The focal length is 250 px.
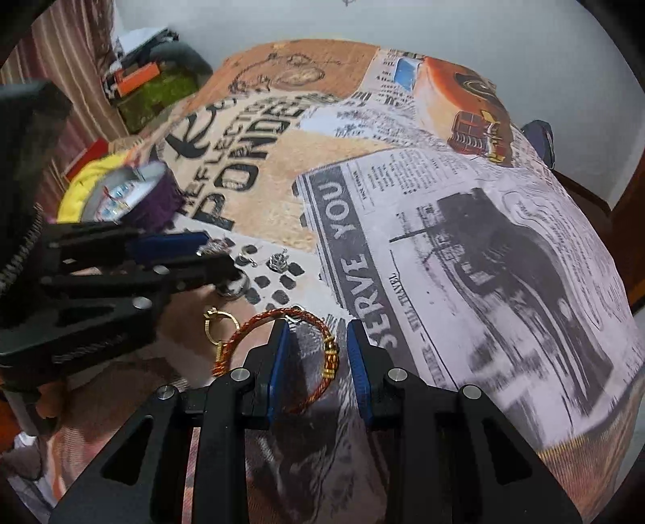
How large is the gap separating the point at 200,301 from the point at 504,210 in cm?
22.3

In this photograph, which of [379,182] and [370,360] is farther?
[379,182]

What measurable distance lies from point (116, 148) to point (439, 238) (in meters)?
1.156

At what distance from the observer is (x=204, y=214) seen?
178 mm

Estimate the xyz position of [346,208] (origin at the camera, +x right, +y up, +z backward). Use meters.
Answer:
(0.022, 0.040, -0.166)

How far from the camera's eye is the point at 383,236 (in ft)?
0.511

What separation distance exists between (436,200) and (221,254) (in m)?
0.147

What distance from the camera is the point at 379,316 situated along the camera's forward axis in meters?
0.132

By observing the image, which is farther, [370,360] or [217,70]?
[217,70]

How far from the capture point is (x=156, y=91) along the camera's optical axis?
1.027 m

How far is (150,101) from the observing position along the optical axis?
1.029 metres

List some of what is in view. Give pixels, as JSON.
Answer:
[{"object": "small gold ring", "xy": [219, 323]}, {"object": "orange braided bangle", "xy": [330, 357]}]

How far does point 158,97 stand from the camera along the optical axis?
106.4cm

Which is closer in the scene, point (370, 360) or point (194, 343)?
point (370, 360)

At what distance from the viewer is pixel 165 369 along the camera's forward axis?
0.379 feet

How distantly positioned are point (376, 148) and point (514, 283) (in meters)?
0.141

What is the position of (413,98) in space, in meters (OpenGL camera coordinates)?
(0.190, 0.324, -0.371)

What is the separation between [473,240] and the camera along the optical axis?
141mm
